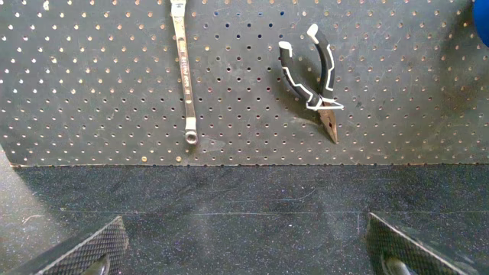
Report fingertip-to-pegboard seen at (x=91, y=91) range. Tell me briefly.
approx 32.7cm
